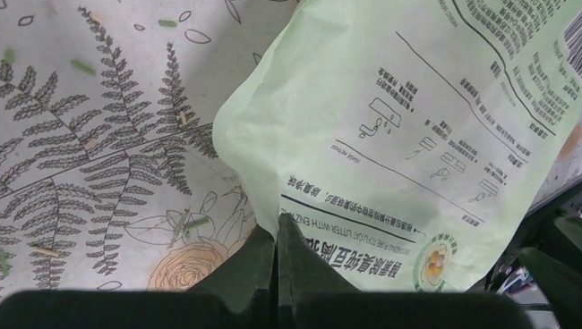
1. Tell me how far into the scene the surface at 106,285 sits, measured from the camera.
I'd say 154mm.
2. Tell me how far into the scene the surface at 56,5 sits, measured from the camera.
I'd say 109mm.
3. Tell me how far into the scene the surface at 197,312 sits, measured from the camera.
I'd say 33mm.
